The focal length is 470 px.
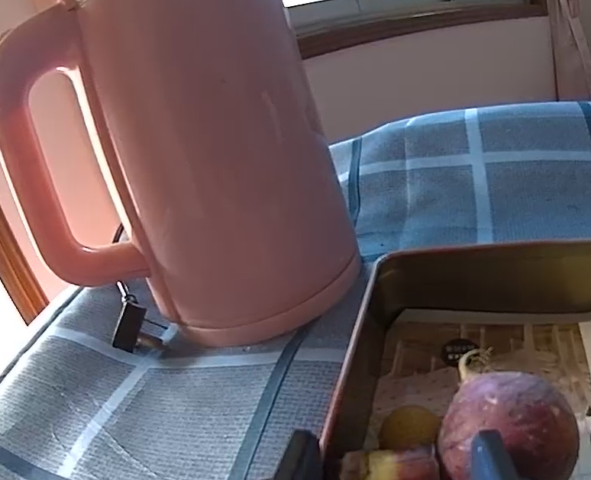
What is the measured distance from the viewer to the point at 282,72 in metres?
0.253

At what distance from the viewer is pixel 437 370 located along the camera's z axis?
8.02 inches

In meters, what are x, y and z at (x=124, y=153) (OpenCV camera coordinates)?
(-0.095, -0.050, 0.242)

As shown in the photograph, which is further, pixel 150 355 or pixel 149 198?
pixel 150 355

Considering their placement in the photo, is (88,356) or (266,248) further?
(88,356)

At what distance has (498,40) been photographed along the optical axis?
1.699 m

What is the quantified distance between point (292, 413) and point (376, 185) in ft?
0.734

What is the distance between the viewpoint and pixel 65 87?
2.674 ft

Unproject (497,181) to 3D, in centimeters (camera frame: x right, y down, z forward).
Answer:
(15.5, -5.0, 34.1)

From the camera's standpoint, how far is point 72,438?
0.228 m

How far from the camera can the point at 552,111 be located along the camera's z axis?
351 mm

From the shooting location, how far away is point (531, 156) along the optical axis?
0.337m

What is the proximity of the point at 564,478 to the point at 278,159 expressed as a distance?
20.7 cm

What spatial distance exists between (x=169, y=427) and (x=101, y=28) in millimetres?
209

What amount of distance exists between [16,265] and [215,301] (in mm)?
779

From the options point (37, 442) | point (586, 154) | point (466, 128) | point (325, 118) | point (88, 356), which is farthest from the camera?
point (325, 118)

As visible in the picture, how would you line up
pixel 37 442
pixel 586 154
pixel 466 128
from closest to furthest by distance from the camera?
pixel 37 442 < pixel 586 154 < pixel 466 128

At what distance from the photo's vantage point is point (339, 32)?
121.7 centimetres

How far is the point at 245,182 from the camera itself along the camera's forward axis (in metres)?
0.250

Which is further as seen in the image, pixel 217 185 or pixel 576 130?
pixel 576 130

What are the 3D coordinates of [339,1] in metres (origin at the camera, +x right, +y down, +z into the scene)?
(0.096, -0.726, 1.283)

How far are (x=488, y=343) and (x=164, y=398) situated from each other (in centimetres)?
17.9
